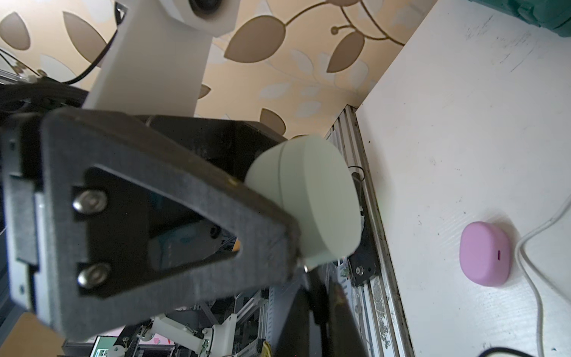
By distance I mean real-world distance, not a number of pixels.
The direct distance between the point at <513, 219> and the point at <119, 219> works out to 0.32 metres.
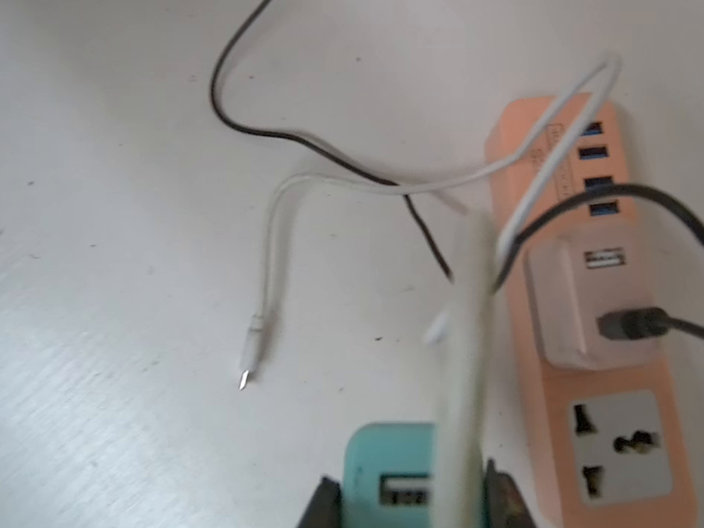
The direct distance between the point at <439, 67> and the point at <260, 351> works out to 0.15 metres.
